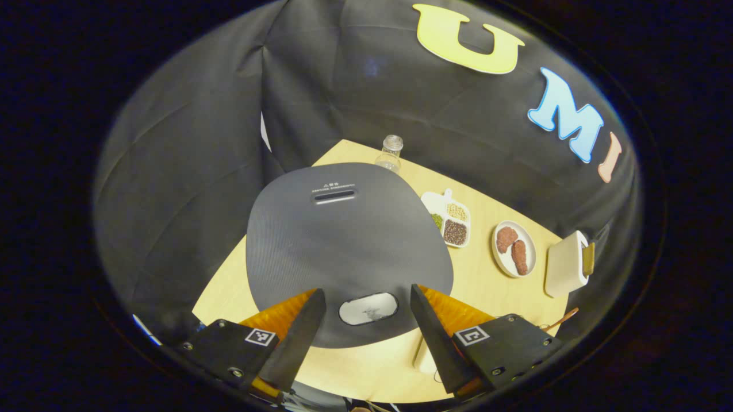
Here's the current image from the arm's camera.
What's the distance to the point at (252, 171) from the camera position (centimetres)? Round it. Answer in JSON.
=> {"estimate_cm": 68}
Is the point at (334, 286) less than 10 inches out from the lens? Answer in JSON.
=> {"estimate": true}
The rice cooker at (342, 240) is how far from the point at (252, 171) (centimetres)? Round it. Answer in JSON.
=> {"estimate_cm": 71}
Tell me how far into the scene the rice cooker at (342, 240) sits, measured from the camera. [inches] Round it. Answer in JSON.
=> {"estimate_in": 7}
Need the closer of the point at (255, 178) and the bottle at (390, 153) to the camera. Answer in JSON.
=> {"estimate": "bottle at (390, 153)"}
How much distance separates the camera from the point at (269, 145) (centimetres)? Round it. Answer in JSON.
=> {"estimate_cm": 75}
